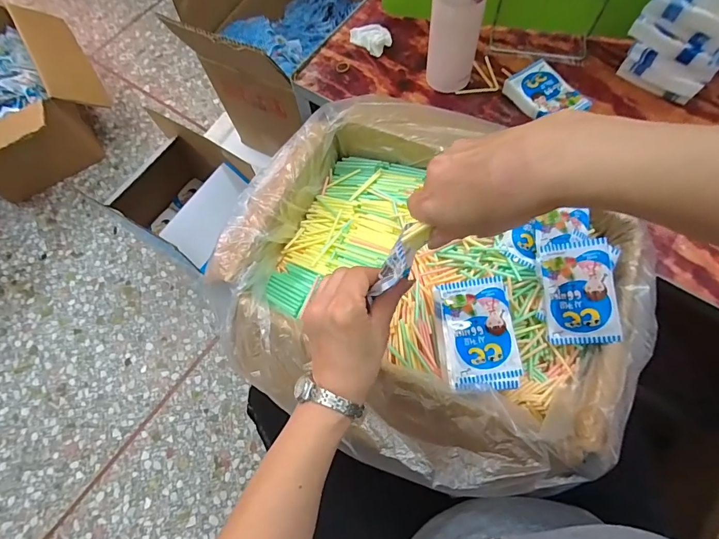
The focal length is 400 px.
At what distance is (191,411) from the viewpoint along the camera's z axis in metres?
1.08

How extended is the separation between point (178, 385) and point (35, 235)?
0.73 meters

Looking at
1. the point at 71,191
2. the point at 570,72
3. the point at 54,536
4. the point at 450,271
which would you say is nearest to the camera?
the point at 450,271

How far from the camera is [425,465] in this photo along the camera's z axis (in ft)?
1.28

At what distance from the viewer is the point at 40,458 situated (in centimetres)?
106.2

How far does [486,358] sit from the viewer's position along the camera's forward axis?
41.5 centimetres

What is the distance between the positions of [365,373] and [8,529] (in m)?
1.26

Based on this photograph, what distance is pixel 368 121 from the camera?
0.52m

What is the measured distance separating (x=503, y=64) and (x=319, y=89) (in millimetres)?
303

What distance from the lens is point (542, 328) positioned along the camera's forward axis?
438 millimetres

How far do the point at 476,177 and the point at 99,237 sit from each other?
55.38 inches

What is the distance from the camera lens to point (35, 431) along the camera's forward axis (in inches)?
42.79

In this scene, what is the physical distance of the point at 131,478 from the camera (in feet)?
3.38

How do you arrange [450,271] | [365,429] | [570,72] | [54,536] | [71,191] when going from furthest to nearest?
[71,191], [54,536], [570,72], [450,271], [365,429]

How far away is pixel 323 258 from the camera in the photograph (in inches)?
20.23

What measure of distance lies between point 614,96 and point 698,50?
103 mm

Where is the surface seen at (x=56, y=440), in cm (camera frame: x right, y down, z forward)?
(-81.7, 45.9, 107.7)

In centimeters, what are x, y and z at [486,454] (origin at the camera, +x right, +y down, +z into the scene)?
(12.1, 17.6, 38.0)

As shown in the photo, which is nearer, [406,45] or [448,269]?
[448,269]

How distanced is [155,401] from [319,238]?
2.846 feet

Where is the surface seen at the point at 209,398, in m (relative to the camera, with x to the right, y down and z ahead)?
(-0.410, 0.352, 1.094)

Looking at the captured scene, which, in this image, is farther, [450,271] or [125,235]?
[125,235]

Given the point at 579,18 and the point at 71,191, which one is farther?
the point at 71,191
